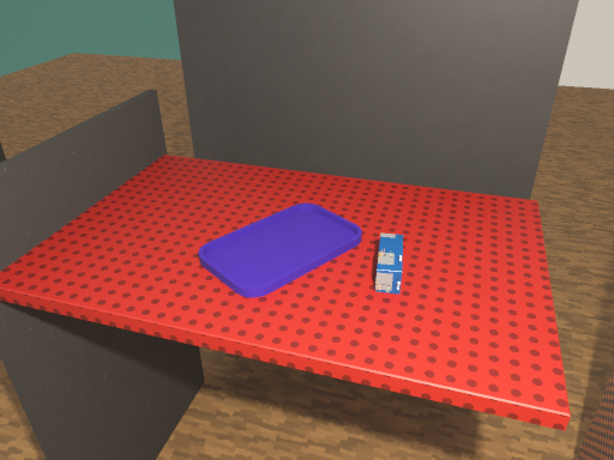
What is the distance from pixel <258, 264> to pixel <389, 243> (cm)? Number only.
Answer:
22
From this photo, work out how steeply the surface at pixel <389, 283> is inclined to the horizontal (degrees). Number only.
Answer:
90
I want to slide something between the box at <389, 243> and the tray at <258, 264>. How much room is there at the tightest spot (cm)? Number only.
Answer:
4
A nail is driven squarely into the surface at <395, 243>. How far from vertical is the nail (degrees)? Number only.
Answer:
0
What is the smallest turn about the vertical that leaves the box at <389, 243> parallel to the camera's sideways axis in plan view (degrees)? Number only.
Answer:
80
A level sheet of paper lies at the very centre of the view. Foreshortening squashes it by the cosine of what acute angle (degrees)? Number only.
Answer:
59
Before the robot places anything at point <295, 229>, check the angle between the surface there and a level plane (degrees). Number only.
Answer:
0
